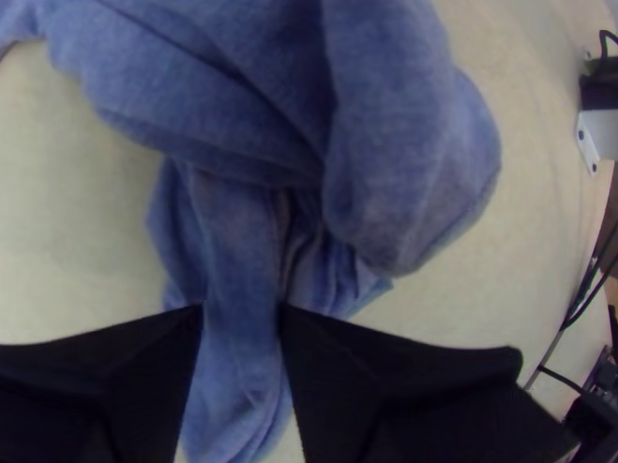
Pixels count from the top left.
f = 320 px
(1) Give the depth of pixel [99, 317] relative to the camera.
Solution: 4.6 in.
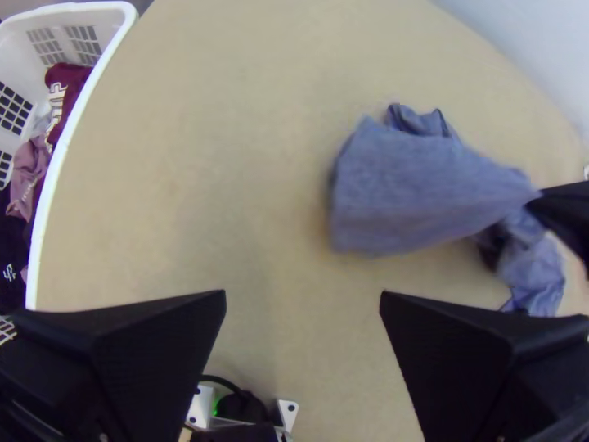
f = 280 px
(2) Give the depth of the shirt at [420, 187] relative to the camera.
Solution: 7.1 in.
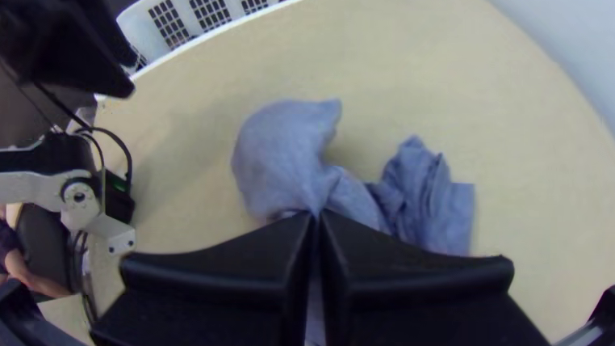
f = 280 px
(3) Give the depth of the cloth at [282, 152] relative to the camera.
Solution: 5.2 in.
